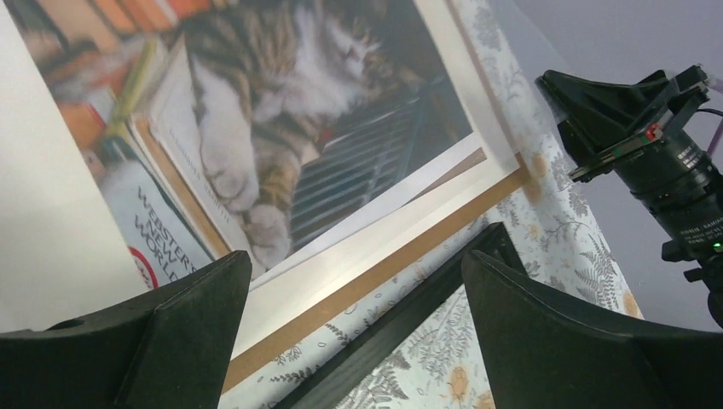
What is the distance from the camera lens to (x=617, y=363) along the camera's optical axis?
0.060 metres

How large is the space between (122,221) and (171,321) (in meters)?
0.108

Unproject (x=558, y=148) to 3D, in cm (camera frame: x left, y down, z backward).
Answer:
(-24.7, -7.6, -46.1)

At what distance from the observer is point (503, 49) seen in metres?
0.438

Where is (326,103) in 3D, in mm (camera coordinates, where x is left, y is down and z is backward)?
(25, -74, -258)

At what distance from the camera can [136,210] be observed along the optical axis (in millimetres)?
173

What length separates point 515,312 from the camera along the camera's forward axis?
0.328ft

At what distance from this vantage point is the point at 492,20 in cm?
44.1

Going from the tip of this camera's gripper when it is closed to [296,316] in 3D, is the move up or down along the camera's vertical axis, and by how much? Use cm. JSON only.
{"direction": "down", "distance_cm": 4.2}

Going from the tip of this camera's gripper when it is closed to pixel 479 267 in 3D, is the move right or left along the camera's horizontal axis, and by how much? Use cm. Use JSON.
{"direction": "right", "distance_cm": 4.3}

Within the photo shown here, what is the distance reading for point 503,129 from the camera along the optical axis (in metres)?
0.391

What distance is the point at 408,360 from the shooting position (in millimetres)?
247

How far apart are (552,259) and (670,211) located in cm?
11.4

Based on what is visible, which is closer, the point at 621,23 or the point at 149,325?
the point at 149,325

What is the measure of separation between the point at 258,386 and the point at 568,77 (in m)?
0.321

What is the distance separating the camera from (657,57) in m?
0.417

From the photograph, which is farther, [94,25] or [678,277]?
[678,277]

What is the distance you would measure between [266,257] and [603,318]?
0.166 meters

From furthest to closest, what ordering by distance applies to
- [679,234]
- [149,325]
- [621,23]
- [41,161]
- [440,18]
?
[621,23] > [440,18] > [679,234] > [41,161] > [149,325]

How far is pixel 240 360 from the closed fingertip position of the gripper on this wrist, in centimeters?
9.0

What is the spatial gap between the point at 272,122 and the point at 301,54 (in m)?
0.062

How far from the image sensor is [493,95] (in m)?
0.397

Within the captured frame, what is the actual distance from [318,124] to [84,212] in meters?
0.141

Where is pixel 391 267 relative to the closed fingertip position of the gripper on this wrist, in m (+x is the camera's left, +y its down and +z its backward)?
(-0.022, 0.023, -0.107)

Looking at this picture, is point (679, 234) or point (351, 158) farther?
point (679, 234)

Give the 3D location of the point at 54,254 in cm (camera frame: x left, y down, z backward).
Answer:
(12.9, 1.9, -15.2)

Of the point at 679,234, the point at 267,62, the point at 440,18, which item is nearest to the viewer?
the point at 267,62
